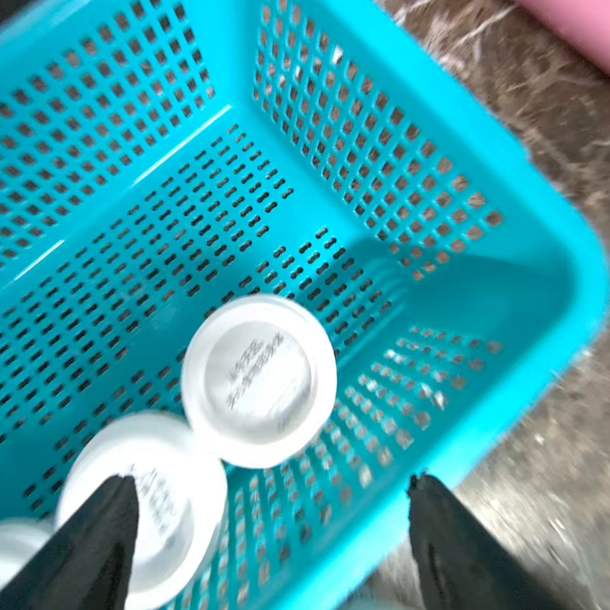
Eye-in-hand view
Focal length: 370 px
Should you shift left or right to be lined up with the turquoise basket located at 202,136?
Left, I think.
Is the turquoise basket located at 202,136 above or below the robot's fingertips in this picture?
In the picture, the turquoise basket located at 202,136 is above the robot's fingertips.
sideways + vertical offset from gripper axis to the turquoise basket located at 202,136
Go 5.2 cm left and 5.2 cm up.
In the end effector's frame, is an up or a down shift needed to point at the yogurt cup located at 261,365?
It's down.
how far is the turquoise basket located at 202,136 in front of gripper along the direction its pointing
Estimated 22.9 cm.
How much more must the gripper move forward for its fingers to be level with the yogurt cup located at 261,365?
7.9 cm along the approach axis.
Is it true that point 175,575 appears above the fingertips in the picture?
No.
